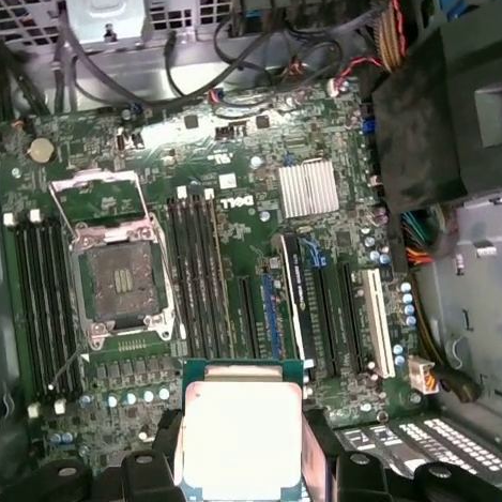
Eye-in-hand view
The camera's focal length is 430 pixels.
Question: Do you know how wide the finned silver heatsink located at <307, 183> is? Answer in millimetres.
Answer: about 43 mm

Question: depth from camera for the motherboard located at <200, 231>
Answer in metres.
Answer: about 0.341 m

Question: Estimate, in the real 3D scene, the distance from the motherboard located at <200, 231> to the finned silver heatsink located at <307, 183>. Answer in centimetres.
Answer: about 9.4 cm

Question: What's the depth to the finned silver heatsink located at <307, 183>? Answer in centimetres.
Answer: about 34.2 cm

